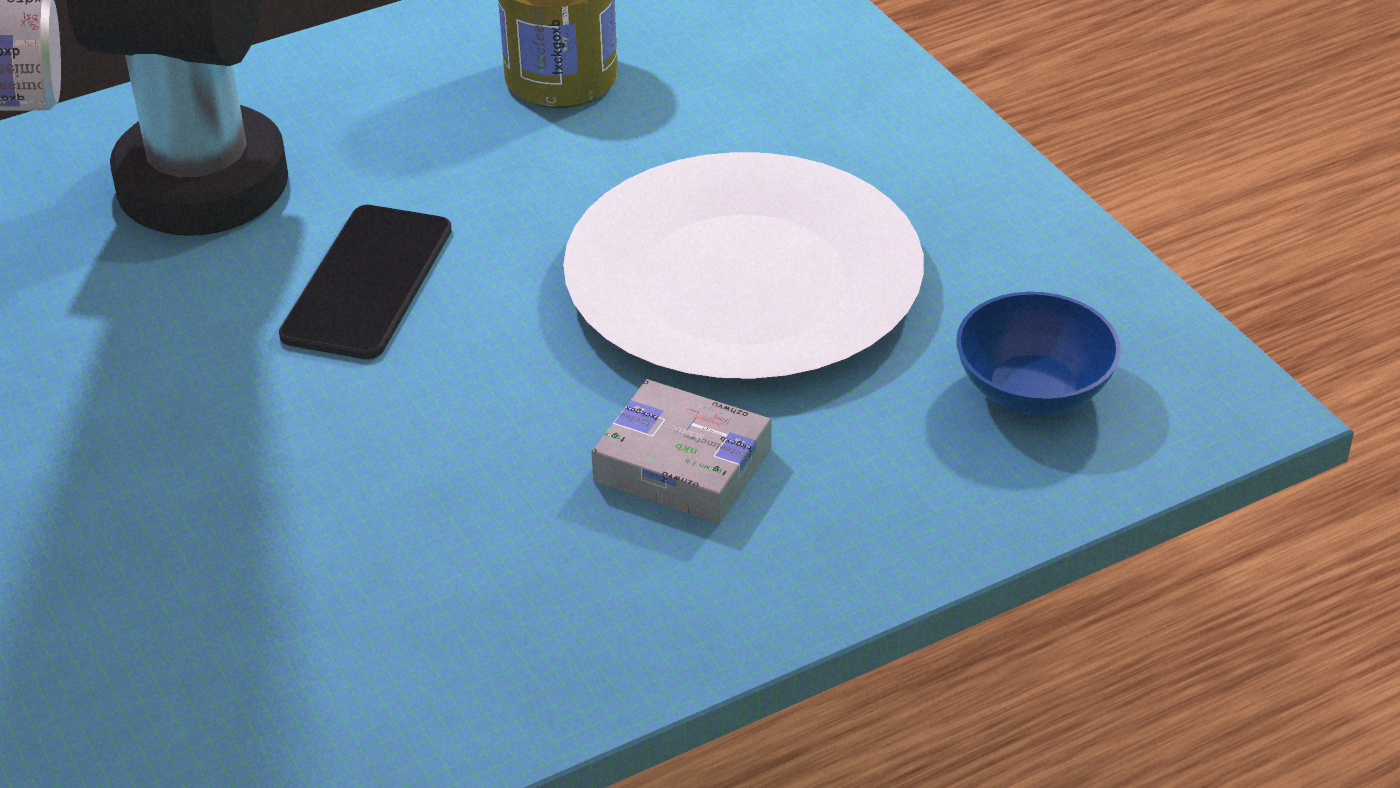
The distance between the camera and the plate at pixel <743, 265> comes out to 1.66 metres.
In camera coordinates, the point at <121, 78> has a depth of 2.06 metres.
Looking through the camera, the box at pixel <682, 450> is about 1.49 metres away.
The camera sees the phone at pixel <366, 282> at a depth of 1.65 metres.
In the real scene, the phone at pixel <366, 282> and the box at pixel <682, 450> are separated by 0.29 metres, point to point.
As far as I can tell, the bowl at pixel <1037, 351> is 1.59 metres from the camera.
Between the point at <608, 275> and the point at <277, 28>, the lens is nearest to the point at <608, 275>.
